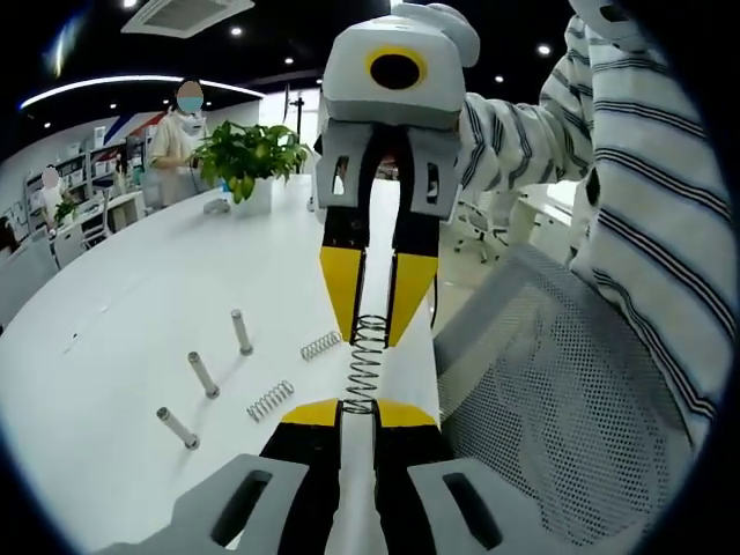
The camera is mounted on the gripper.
[request] camera to the spot at pixel [275, 95] distance pls
Round it. Say it as you would aloud.
[reply] Four hundred sixteen centimetres.
[request] what depth is the spot at pixel [264, 304] at
Round it. Say it as you would aloud.
[reply] Thirty-five centimetres.
[request] Give the depth of the spot at pixel [288, 130] relative to the camera. Round it. Say it as you would aloud.
[reply] Sixty centimetres.
[request] Between the spot at pixel [287, 349] and the spot at pixel [224, 175], what's closest to the camera?
[reply] The spot at pixel [287, 349].
[request] how far away is the spot at pixel [288, 130] from the spot at pixel [287, 349]
Round it. Say it as you would aloud.
[reply] Sixty-six centimetres.
